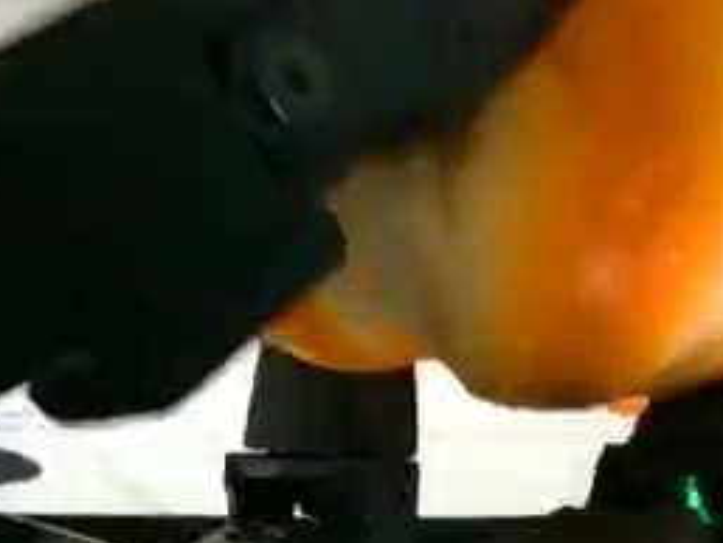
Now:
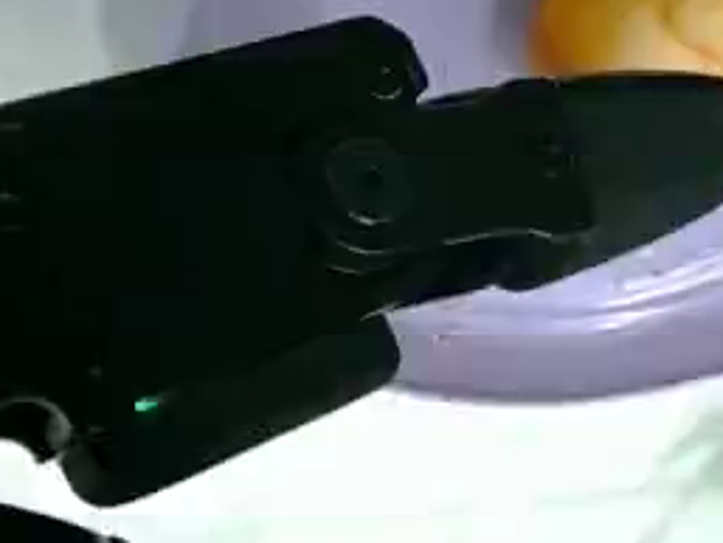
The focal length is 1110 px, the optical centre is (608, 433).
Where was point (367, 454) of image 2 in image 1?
out of view
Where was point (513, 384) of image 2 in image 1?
out of view
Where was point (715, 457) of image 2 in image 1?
out of view
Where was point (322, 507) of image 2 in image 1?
out of view
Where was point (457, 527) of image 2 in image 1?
out of view
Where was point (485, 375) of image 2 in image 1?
out of view
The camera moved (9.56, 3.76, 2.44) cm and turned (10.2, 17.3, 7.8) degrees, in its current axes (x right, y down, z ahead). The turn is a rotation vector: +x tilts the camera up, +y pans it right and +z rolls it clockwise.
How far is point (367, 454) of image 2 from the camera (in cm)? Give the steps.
In image 1: out of view, so can't triangulate
Depth by eye ≈ 34.9 cm
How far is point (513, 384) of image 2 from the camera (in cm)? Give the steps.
In image 1: out of view, so can't triangulate
Depth by eye ≈ 28.2 cm
